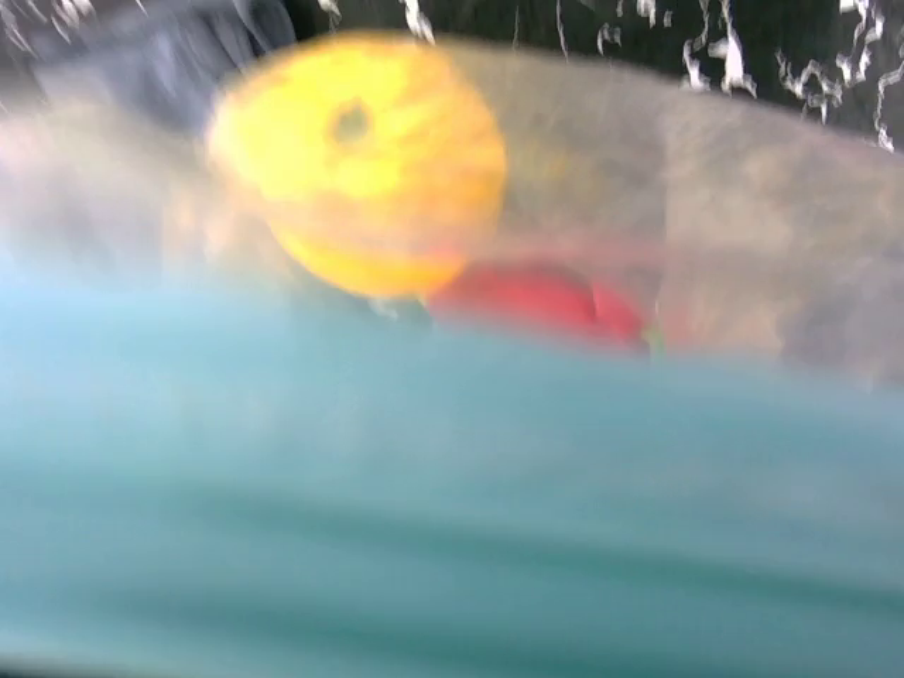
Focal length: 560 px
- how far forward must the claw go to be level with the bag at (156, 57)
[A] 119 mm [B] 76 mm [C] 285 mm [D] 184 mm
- D
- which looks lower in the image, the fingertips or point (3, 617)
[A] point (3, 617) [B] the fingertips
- A
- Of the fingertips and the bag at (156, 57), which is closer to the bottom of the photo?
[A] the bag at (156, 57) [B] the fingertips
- B
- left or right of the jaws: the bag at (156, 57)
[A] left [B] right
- A
